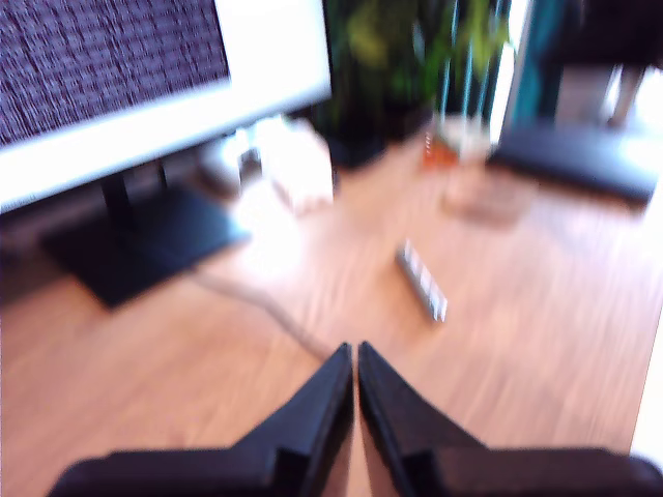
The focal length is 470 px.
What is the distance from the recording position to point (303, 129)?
0.68 meters

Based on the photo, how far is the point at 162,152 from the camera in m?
0.47

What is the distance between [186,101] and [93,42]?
98mm

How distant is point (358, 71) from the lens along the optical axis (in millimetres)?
654

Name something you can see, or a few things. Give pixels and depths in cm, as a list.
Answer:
- pointer (422,281): 47.0 cm

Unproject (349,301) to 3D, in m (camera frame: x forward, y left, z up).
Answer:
(0.470, -0.006, -0.044)

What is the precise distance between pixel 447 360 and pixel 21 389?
0.36 metres

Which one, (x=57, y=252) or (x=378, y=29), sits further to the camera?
(x=378, y=29)

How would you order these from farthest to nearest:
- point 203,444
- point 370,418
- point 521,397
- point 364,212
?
point 364,212 → point 521,397 → point 203,444 → point 370,418

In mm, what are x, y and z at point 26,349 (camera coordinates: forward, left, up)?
(423, 284, -82)

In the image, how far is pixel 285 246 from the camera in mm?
547

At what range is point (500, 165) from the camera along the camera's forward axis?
0.68 metres

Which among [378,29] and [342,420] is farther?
[378,29]

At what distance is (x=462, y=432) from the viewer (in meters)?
0.09

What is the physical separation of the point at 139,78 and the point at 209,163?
0.689 feet

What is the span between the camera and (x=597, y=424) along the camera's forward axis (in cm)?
35.9

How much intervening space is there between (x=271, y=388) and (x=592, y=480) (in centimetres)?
35.4

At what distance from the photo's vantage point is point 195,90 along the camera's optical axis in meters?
0.48
